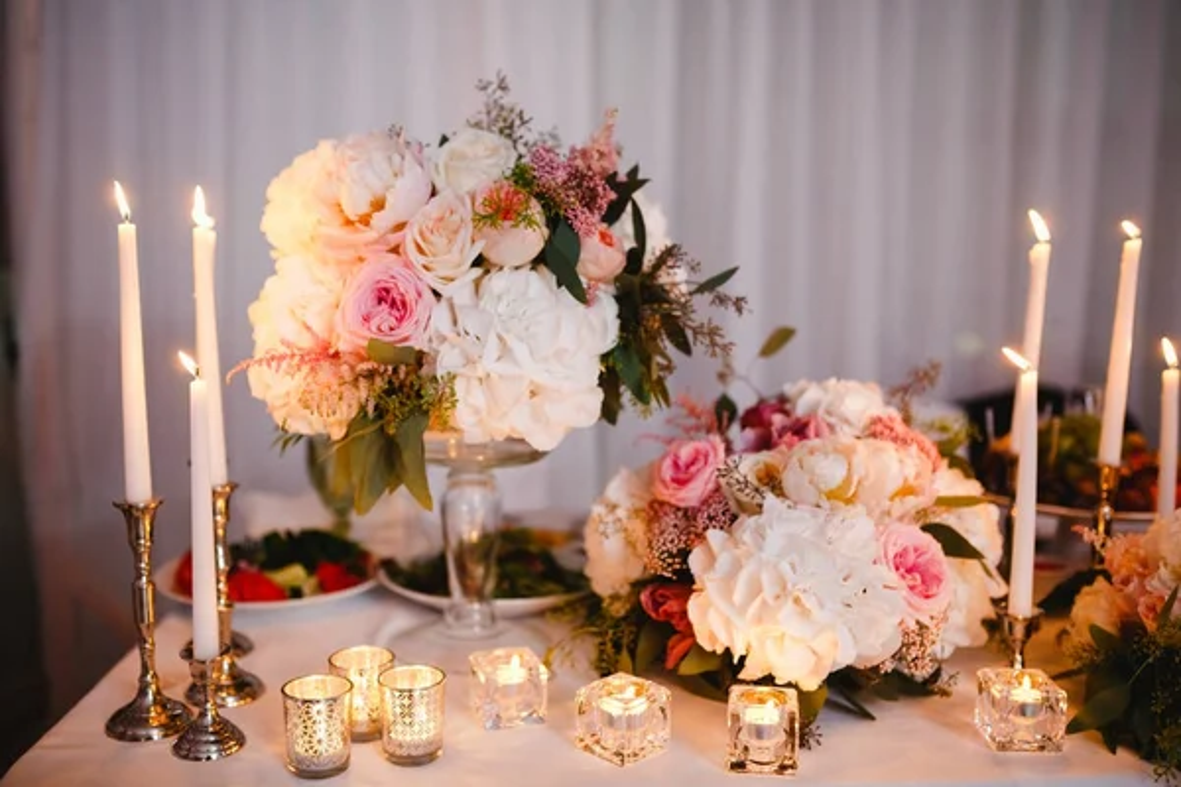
depth of the tall taper candle seen at x=130, y=359
Measure in meters.
Answer: It's 1.12 m away.
Distance of the mercury glass votive seen at x=317, y=725 from the lens, in meters?
Answer: Close to 1.07 m.
Between the footed glass vase seen at x=473, y=526 and the brass candlestick holder seen at x=148, y=693, what's closest to the camera?
Answer: Pretty sure it's the brass candlestick holder.
Quick one: depth of the white plate seen at x=256, y=606, in meters?
Answer: Approximately 1.39 m.
Checking: how far is pixel x=327, y=181 from my camera right now, in meters?
Answer: Somewhere near 1.20 m.
Depth estimate for pixel x=26, y=99, please. Measure in meters.
Answer: Roughly 1.78 m from the viewpoint.
what is distance of pixel x=67, y=587 to the camera
Measure in meters.
Answer: Close to 1.86 m.
